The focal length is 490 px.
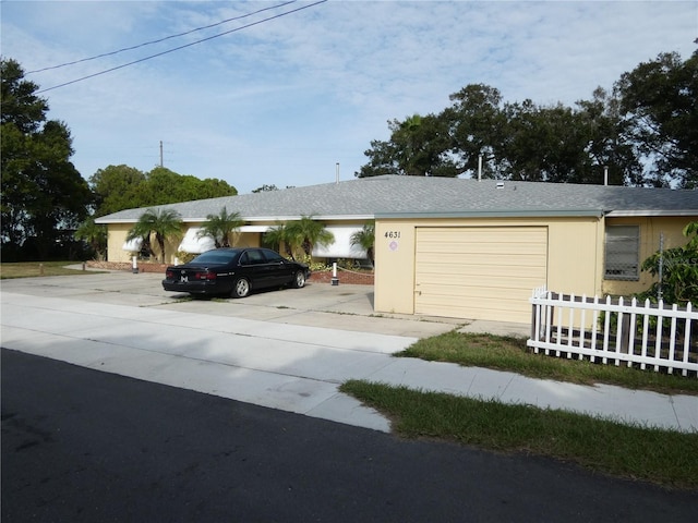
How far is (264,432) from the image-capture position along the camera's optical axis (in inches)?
174

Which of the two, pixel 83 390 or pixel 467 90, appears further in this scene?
pixel 467 90

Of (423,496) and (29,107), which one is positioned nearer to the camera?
(423,496)

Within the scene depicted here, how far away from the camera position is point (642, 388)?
5.63 meters

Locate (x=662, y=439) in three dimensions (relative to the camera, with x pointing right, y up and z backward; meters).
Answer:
(2.63, -1.50, -4.10)

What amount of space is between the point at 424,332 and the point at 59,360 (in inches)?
230

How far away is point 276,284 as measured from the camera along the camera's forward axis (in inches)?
604

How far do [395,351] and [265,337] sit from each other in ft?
7.68

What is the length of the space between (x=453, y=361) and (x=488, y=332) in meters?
2.34

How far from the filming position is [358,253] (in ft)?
61.6

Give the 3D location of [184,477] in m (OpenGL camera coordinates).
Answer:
(-1.20, -1.58, -3.57)

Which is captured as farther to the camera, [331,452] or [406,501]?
[331,452]

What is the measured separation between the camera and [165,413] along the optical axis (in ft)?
16.0

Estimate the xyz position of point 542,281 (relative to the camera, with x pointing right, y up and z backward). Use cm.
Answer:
(382, -40, -962)

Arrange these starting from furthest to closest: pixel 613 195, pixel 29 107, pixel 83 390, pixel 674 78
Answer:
1. pixel 29 107
2. pixel 674 78
3. pixel 613 195
4. pixel 83 390

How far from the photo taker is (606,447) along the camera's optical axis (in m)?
3.98

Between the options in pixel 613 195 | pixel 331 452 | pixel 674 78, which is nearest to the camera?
pixel 331 452

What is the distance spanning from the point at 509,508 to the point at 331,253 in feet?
53.5

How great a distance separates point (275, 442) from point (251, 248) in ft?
35.6

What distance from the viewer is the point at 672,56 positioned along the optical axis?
26.0 meters

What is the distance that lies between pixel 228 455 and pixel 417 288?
25.0 ft

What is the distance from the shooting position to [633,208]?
12969mm

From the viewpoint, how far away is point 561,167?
110 feet
